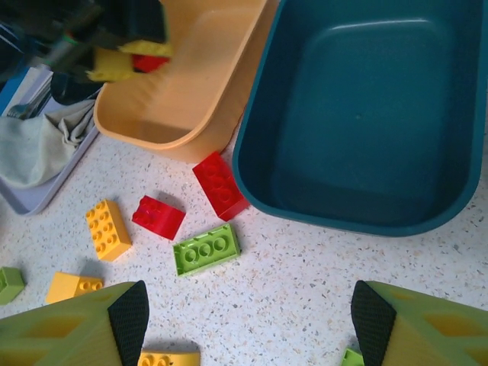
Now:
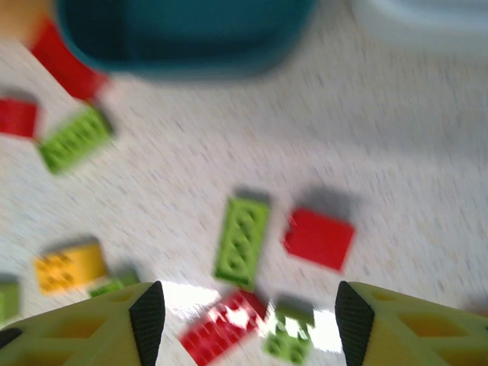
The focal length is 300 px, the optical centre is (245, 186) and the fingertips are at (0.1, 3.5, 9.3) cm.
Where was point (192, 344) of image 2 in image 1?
out of view
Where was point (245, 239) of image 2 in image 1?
out of view
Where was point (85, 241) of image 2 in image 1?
[186, 345]
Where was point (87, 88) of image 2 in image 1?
[231, 210]
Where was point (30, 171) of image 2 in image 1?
[159, 267]
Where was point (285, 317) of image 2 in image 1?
out of view
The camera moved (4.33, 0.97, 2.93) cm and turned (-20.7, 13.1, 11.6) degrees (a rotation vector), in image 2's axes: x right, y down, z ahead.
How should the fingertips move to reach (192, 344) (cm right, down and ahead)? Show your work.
In image 1: out of view, so can't triangulate
Depth ≈ 22.3 cm
Right of the camera ≈ -4.0 cm
Down from the camera ≈ 11.9 cm
Offset = (right, down, depth) − fingertips = (-4.0, 11.9, 22.3) − (0.1, 3.5, 9.3) = (-4.1, 8.4, 13.0) cm
Between the fingers? no
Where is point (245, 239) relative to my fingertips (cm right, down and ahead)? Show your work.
In image 1: out of view, so can't triangulate
Depth ≈ 22.2 cm
Right of the camera = (x − centre x) × depth ÷ focal length = (245 − 245) × 22.2 ÷ 300 = 0.0 cm
Down from the camera = (y − centre y) × depth ÷ focal length = (239 − 186) × 22.2 ÷ 300 = 3.9 cm
Offset = (right, down, depth) − fingertips = (0.0, 3.9, 22.2) − (0.1, 3.5, 9.3) = (-0.1, 0.4, 12.9) cm
Between the fingers? no
